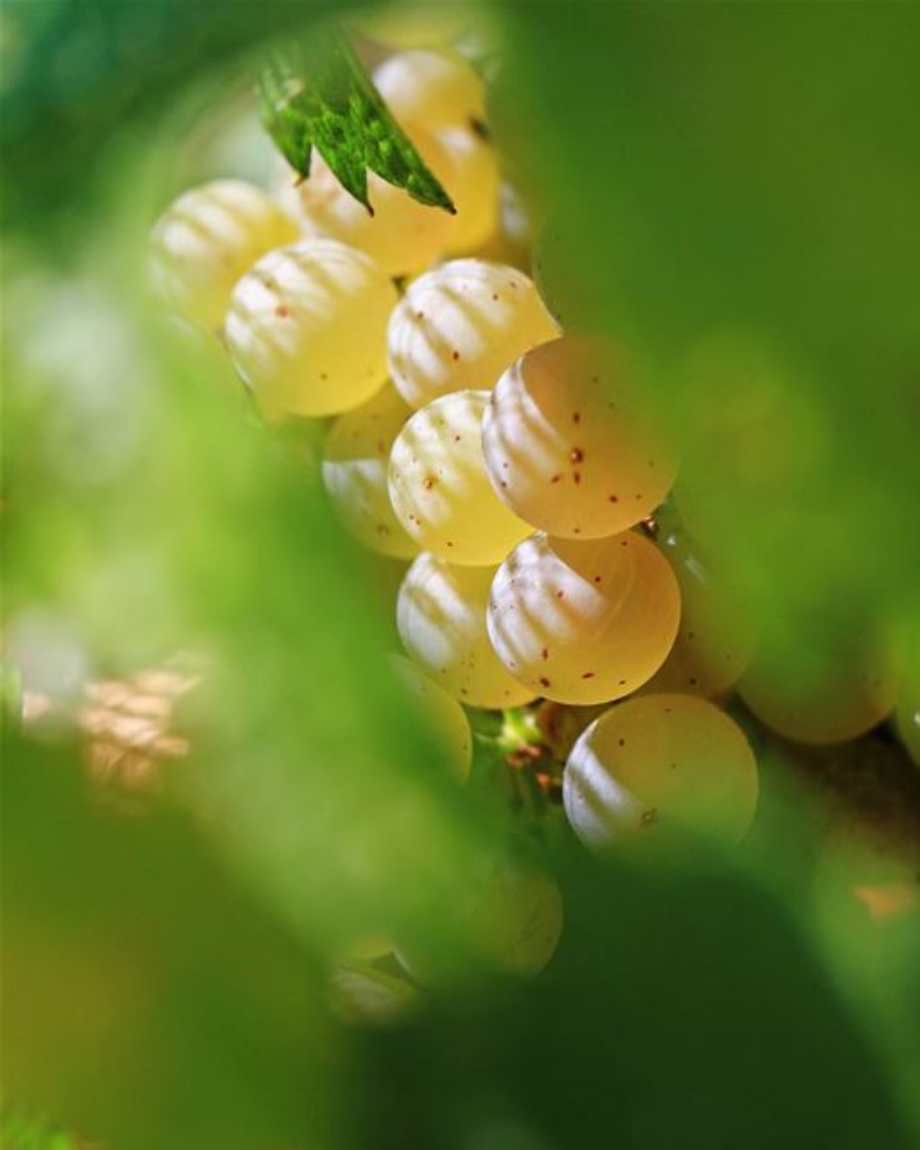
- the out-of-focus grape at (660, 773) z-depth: 17.2cm
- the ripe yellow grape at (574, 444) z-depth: 16.1cm
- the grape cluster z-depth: 17.2cm
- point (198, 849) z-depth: 10.9cm
